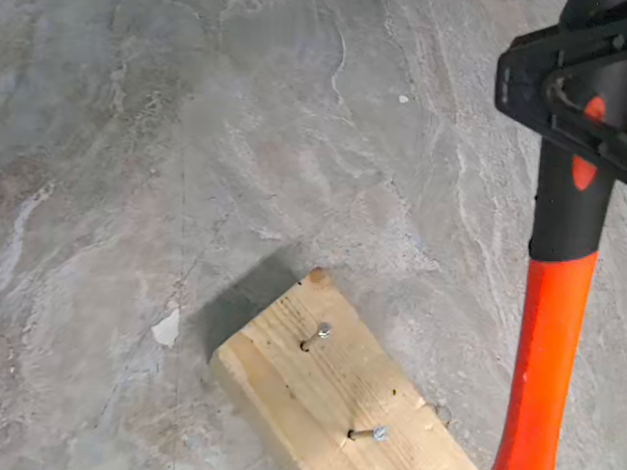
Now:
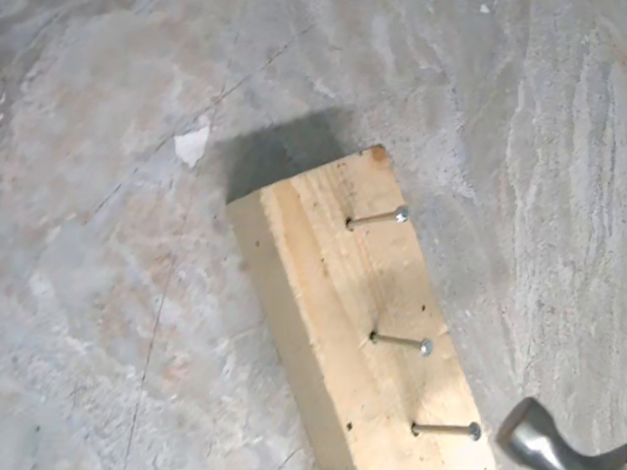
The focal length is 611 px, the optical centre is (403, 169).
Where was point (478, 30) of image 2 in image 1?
[402, 120]
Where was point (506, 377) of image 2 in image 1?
hidden
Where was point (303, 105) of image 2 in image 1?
[255, 255]
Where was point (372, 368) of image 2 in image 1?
[357, 462]
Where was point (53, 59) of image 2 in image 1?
[41, 309]
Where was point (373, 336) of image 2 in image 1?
[350, 434]
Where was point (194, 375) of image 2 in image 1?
out of view
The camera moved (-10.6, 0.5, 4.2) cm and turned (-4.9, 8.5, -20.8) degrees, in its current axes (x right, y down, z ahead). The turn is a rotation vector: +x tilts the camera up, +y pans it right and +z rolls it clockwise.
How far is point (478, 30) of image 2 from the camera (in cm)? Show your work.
In image 1: (402, 120)
Lens distortion: small, but non-square pixels can throw off triangulation
Depth by eye ≈ 44.5 cm
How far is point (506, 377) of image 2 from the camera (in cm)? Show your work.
In image 1: hidden, so can't triangulate
Depth by eye ≈ 39.8 cm
